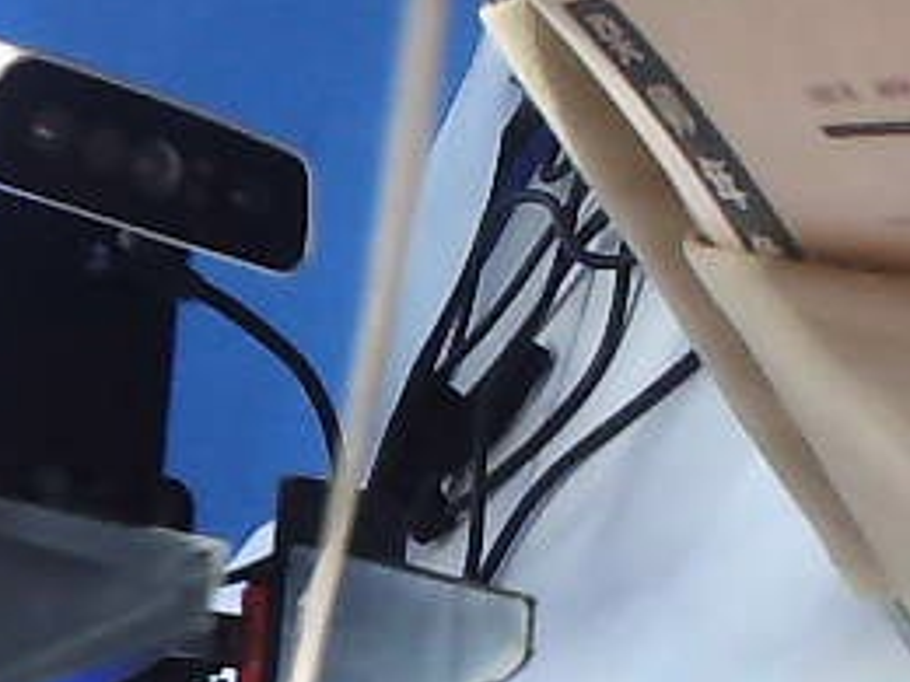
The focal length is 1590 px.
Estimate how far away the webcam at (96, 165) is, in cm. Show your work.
Actual size ≈ 2.3 cm
Edges: (81, 212), (123, 86)
Size in pixels = √((123 − 81)² + (212 − 86)²) = 133 px
Depth = focal length × actual size / size in pixels = 1590 × 2.3 / 133 = 27.5 cm
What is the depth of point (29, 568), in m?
0.21
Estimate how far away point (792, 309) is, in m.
0.18
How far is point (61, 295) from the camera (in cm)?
26.5
